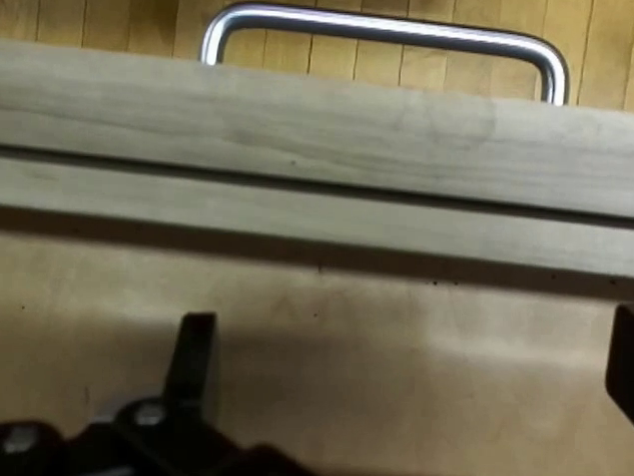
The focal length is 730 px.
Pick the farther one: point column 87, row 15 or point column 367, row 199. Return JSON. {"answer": "point column 87, row 15"}
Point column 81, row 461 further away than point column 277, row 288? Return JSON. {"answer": false}
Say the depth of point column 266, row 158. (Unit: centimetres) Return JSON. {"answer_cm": 14.3}
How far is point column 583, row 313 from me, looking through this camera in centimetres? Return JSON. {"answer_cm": 25.7}
